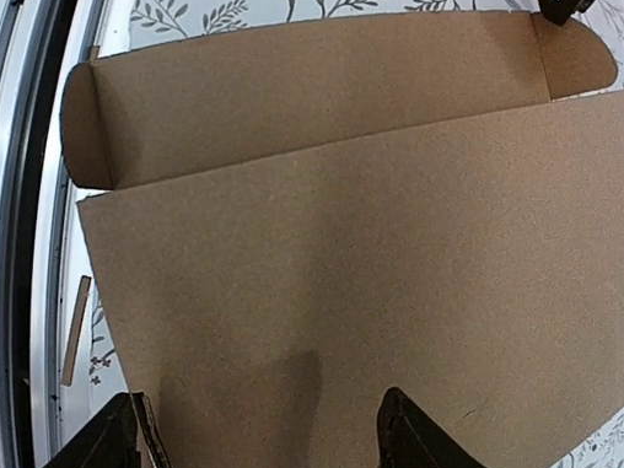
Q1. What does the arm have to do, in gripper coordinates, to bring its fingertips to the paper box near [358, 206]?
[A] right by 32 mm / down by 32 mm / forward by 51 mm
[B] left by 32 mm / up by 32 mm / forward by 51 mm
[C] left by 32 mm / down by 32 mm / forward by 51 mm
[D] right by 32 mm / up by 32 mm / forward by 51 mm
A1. [D]

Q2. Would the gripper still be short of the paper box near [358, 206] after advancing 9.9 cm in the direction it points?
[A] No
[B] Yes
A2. [A]

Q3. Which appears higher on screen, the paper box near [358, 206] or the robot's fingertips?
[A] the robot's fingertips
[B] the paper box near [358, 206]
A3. [B]

